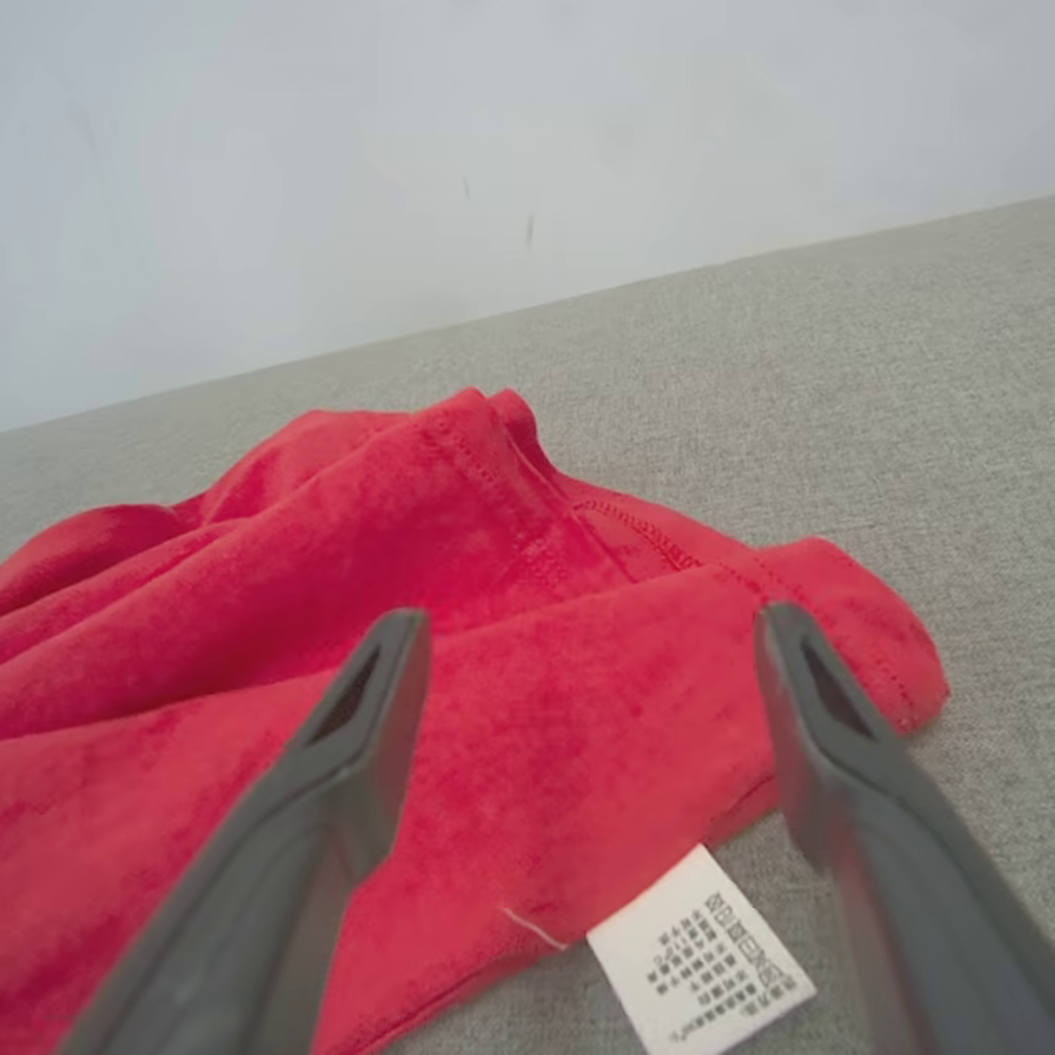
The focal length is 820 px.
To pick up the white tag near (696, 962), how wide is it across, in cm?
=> 2.7 cm.
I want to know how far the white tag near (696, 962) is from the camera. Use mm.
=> 136 mm.
